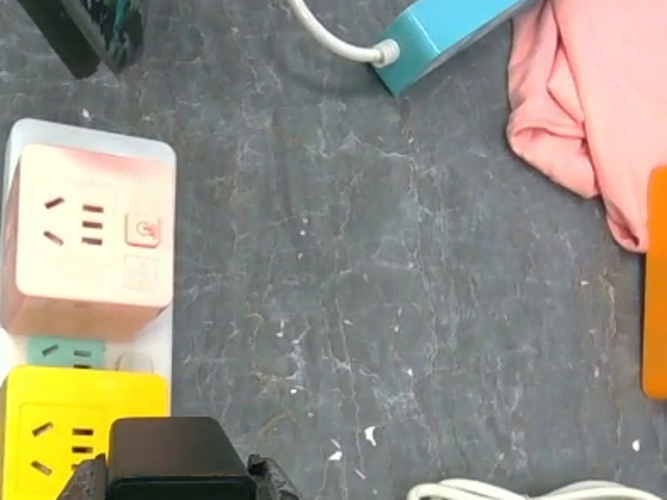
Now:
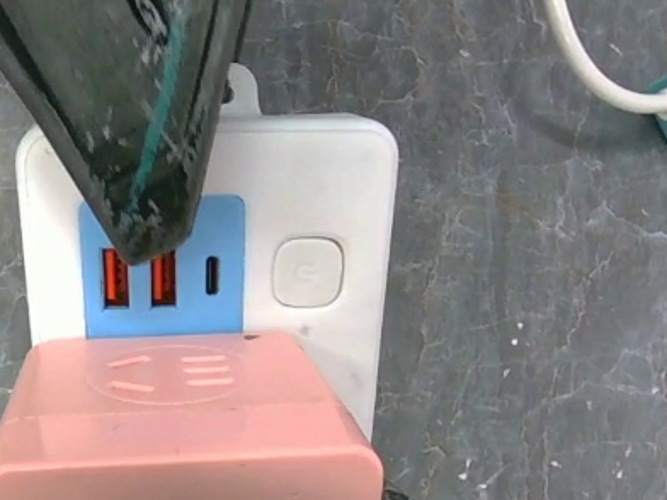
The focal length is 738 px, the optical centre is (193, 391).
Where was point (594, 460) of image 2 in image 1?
[376, 318]
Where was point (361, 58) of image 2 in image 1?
[159, 32]
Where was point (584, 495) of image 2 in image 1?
[373, 345]
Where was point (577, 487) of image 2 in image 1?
[367, 339]
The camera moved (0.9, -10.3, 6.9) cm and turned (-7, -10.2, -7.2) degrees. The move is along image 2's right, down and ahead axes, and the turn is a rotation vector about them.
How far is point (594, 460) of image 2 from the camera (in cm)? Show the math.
Match in image 1: (376, 318)
Lens distortion: small
Corrected for the turn = (376, 318) rotated by (7, 10.2, 7.2) degrees = (543, 252)
Parallax in y = 252 - 460 = -208 px
Pixels from centre = 252 - 391 = -139 px
Depth = (focal length * move down - pixels from centre * move ahead) / parallax = (738 * (-10.3) - (-139) * 6.9) / (-208) = (-7601.4 - (-959.1)) / (-208) = -6642.3 / (-208) = 31.9 cm
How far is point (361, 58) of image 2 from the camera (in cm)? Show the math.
Match in image 1: (159, 32)
Lens distortion: small
Corrected for the turn = (159, 32) rotated by (7, 10.2, 7.2) degrees = (349, -86)
Parallax in y = -86 - 58 = -144 px
Pixels from centre = -86 - 391 = -477 px
Depth = (focal length * move down - pixels from centre * move ahead) / parallax = (738 * (-10.3) - (-477) * 6.9) / (-144) = (-7601.4 - (-3291.3)) / (-144) = -4310.1 / (-144) = 29.9 cm
